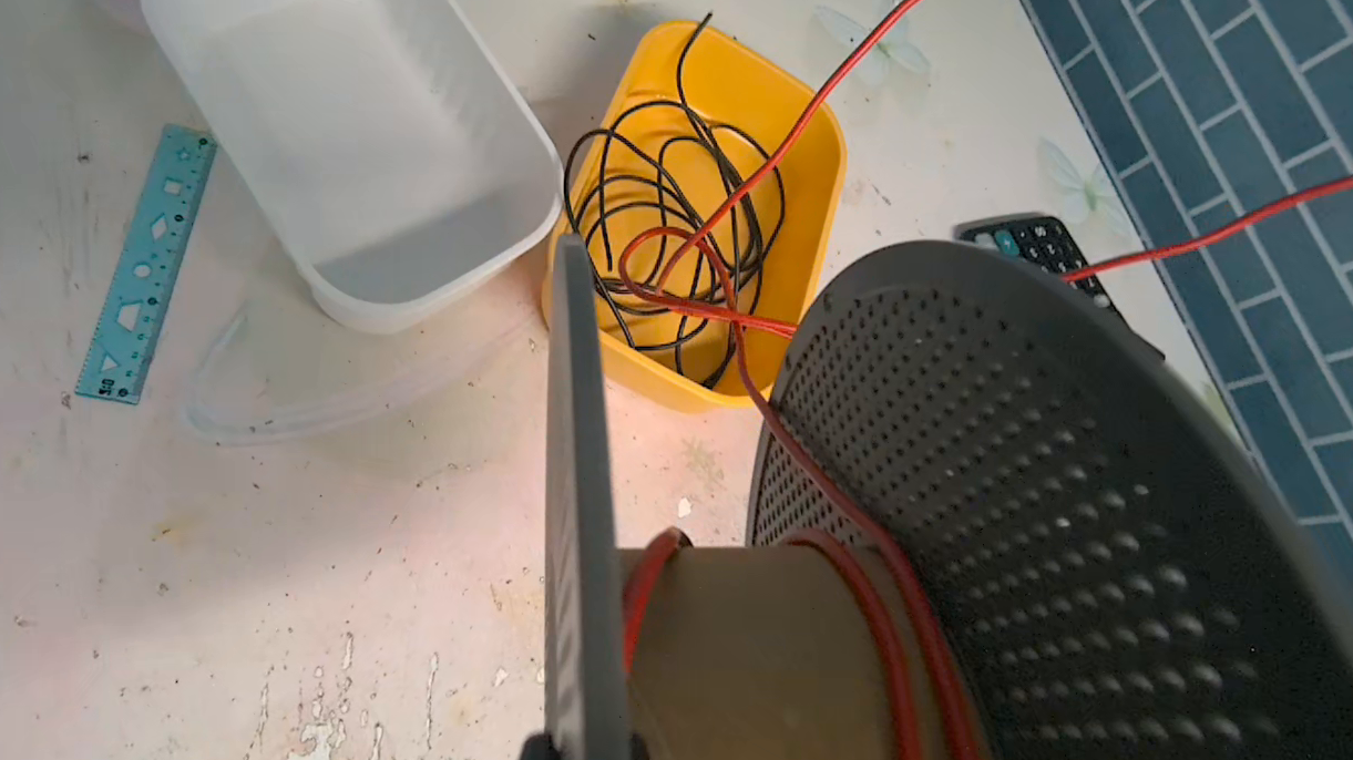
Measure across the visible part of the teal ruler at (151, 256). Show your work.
True size: about 15.7 cm
Opposite edges: (105, 400), (192, 130)
Size in pixels = sqrt((192 - 105)^2 + (400 - 130)^2) = 284 px
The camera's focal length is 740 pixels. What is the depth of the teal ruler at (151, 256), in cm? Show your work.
Depth = focal length * true size / size in pixels = 740 * 15.7 / 284 = 40.9 cm
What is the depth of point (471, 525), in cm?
42.9
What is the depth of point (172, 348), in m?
0.41
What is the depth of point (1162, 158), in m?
0.73
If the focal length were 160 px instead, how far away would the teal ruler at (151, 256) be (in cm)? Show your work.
Depth = focal length * true size / size in pixels = 160 * 15.7 / 284 = 8.8 cm
